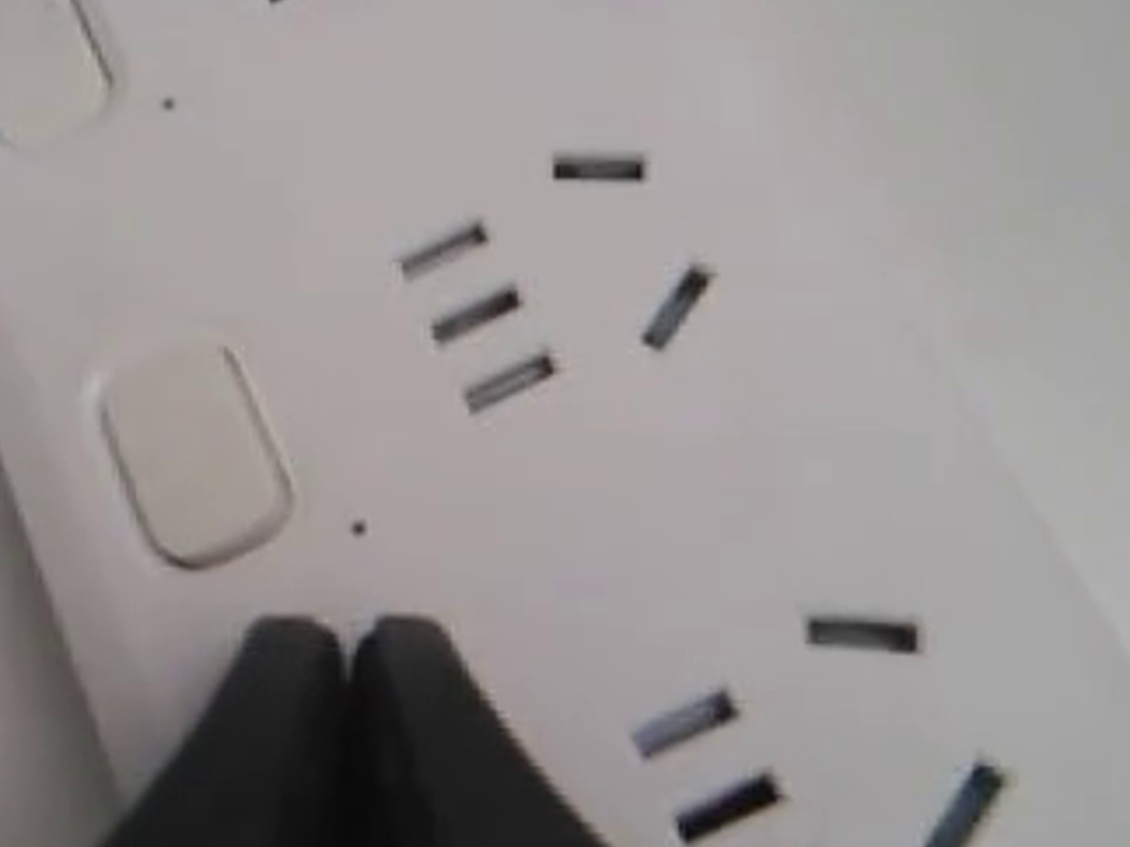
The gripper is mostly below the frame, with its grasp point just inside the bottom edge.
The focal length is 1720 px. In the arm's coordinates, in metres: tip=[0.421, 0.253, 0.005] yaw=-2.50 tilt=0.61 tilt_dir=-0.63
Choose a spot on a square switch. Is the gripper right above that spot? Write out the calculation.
Square switch: pixel (190, 453)
Where the gripper would land: (396, 830)
Error right in the image ≈ -0.015 m
Error up in the image ≈ 0.029 m
Image right, in the arm's axes = (cos(yaw), sin(yaw)) = (cos(-2.50), sin(-2.50)) = (-0.801, -0.598)
Image up, in the arm's axes = (-sin(yaw), cos(yaw)) = (0.598, -0.801)
Move = error right × image right + error up × image up = -0.015 × (-0.801, -0.598) + 0.029 × (0.598, -0.801) = (0.029, -0.014) m
Goal = tip + move = (0.421, 0.253) + (0.029, -0.014) = (0.450, 0.239) m
Length of the move = √(0.029² + (-0.014)²) = 0.032 m
Lined up (within 0.02 m)? 0.032 ≥ 0.02, so no
